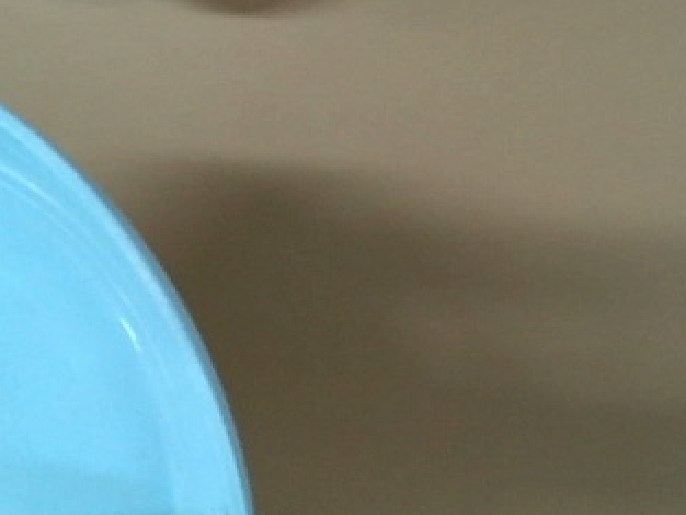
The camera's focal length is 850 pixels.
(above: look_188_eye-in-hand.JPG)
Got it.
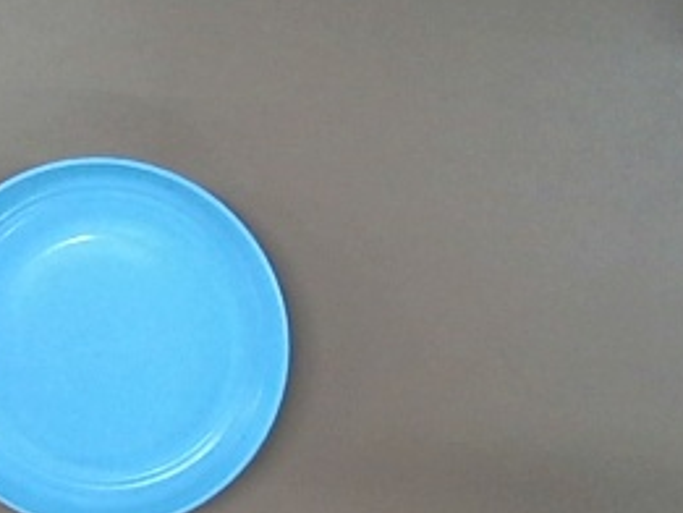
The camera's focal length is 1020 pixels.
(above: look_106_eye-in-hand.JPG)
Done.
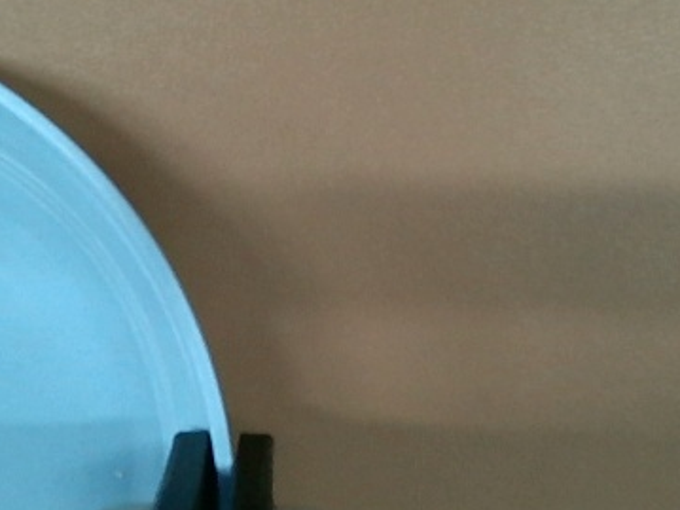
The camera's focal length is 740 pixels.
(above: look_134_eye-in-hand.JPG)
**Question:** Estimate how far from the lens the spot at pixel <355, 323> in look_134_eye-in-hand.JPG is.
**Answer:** Approximately 18.1 centimeters.

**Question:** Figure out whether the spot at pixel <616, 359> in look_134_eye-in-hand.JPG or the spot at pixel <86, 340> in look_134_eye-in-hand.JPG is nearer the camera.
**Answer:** The spot at pixel <86, 340> in look_134_eye-in-hand.JPG.

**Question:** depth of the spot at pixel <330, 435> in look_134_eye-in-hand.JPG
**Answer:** Approximately 18.7 centimeters.

